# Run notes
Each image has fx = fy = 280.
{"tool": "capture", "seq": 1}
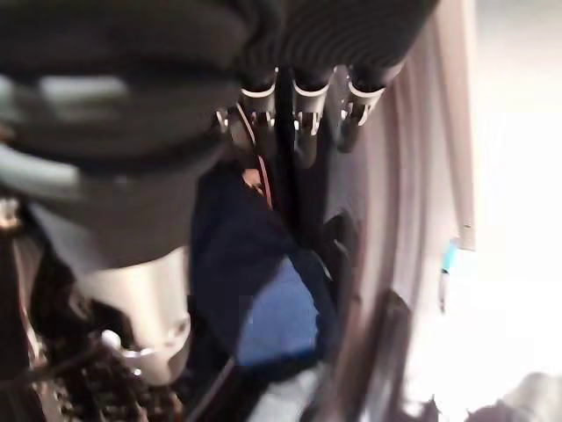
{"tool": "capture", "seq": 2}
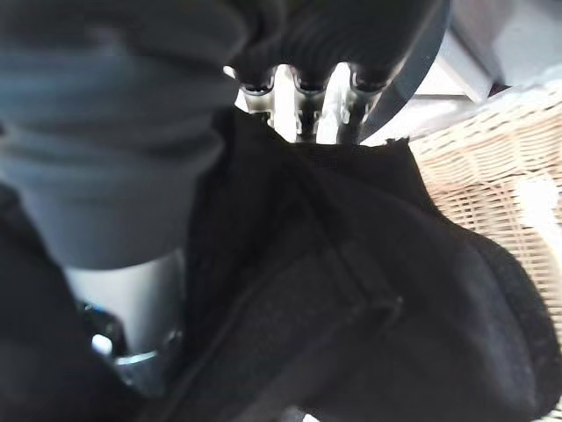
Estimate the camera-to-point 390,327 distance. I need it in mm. It's 67 millimetres away.
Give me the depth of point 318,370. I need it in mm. That's 65 millimetres.
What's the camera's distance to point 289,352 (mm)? Maybe 63 millimetres.
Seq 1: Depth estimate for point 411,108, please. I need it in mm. Roughly 171 millimetres from the viewpoint.
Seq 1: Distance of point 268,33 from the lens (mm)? Roughly 70 millimetres.
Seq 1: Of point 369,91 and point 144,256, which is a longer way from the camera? Point 369,91 is the farther one.
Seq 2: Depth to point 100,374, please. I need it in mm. Its depth is about 65 millimetres.
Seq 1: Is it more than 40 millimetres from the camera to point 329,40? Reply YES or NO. YES
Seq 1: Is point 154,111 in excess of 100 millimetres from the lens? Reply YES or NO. NO
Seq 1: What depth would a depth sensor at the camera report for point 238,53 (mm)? Close to 70 millimetres.
